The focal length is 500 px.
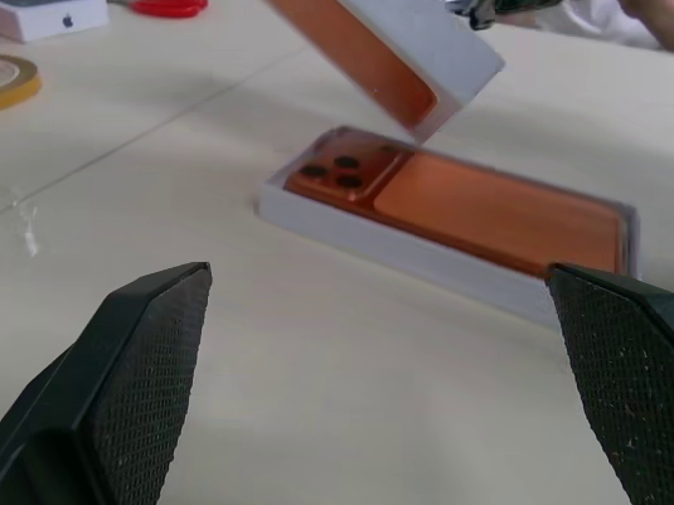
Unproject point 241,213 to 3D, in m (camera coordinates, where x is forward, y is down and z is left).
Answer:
(0.259, -0.021, 0.050)

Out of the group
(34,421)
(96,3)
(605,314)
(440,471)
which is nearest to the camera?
(34,421)

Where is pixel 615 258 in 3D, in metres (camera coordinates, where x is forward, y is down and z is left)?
(0.220, 0.003, -0.124)

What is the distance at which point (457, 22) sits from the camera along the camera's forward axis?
0.196 meters

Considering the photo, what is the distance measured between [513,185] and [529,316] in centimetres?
8.1

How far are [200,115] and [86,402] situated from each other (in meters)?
0.317

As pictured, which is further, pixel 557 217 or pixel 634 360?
pixel 557 217

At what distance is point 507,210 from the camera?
0.243 m

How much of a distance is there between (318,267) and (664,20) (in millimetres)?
831

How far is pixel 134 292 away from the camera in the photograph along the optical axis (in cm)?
7.7

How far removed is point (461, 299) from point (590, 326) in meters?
0.135

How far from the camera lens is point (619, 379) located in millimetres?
78

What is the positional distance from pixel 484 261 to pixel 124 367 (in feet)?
0.569

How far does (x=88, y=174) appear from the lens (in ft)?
0.898

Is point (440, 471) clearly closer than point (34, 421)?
No

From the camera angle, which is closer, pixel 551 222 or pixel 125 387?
pixel 125 387

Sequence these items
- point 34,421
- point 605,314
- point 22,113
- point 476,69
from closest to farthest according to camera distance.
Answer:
point 34,421
point 605,314
point 476,69
point 22,113

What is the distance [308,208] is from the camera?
0.240 m

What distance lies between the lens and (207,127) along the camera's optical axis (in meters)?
0.331

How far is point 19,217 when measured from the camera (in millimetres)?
240

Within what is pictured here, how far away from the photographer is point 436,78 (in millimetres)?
198

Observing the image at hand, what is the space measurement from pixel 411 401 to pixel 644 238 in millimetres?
186

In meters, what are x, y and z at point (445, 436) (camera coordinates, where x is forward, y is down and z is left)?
(0.164, 0.060, -0.036)
